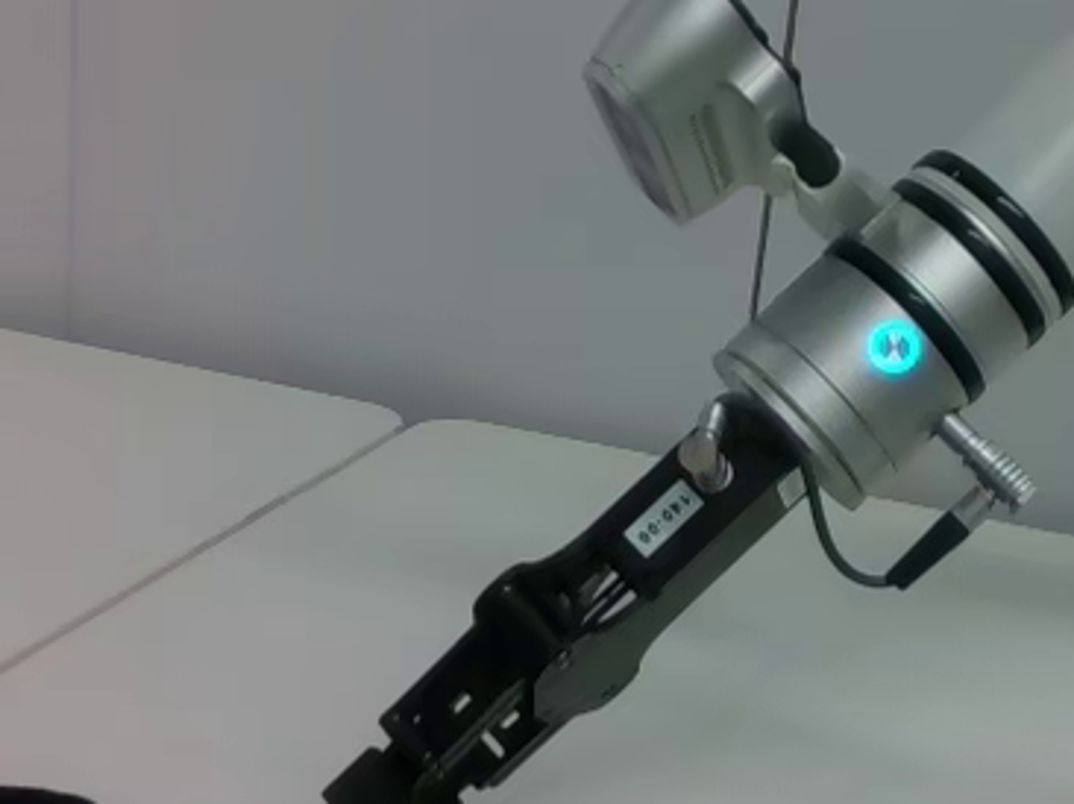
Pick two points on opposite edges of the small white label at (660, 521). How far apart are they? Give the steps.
Physical span ≈ 2.2 cm
Edges: (634, 546), (694, 490)
Apparent span = √((694 - 634)² + (546 - 490)²) = 82 px
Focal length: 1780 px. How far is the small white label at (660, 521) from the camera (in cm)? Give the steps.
Distance = focal length · physical span / apparent span = 1780 · 2.2 / 82 = 47.8 cm
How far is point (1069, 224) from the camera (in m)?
0.480
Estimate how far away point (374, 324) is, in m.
0.937
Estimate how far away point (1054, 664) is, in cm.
70.6
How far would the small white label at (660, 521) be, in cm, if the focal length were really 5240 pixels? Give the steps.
Distance = focal length · physical span / apparent span = 5240 · 2.2 / 82 = 140.6 cm
